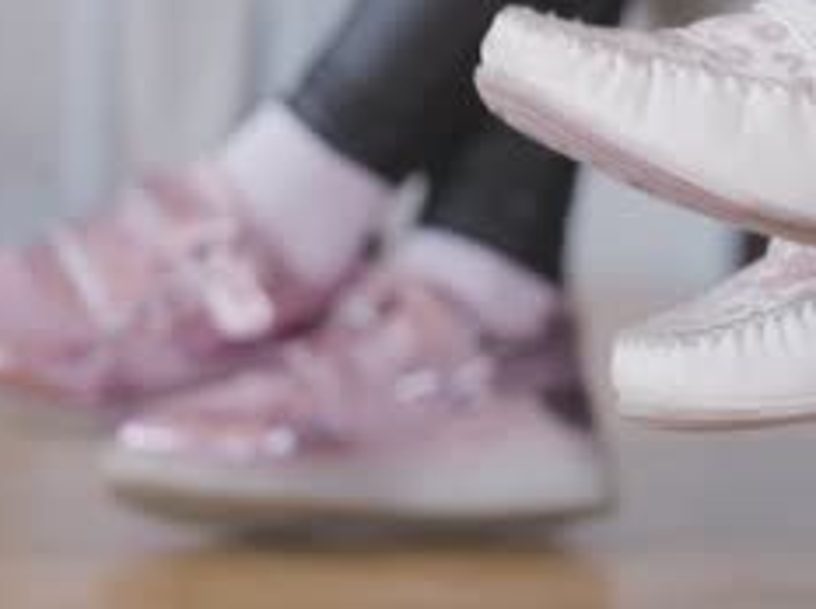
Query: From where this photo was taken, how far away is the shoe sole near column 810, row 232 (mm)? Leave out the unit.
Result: 835
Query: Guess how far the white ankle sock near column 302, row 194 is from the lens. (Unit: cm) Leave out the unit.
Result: 114.5
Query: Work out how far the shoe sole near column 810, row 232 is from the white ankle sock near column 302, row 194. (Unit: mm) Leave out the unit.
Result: 352
